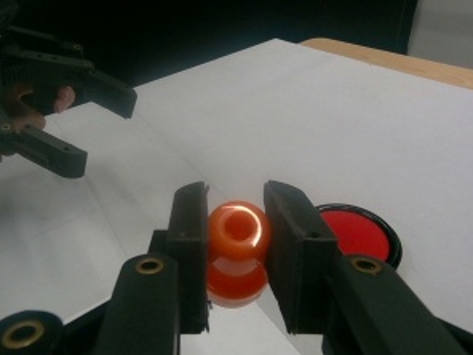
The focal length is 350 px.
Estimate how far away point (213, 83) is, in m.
0.481
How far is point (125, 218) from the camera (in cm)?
28.8
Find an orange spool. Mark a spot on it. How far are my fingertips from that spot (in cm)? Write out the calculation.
Where the fingertips would meet: at (232, 218), depth ≈ 11.2 cm
Orange spool: at (240, 235), depth ≈ 9.5 cm
Forward = object depth - fingertip depth = 9.5 - 11.2 = -1.7 cm
Right of the fingertips ≈ 0.1 cm
Down from the fingertips ≈ 0.4 cm
Distance = √(forward² + right² + down²) = √((-1.7)² + 0.1² + 0.4²) = 1.7 cm
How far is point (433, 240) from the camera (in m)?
0.221
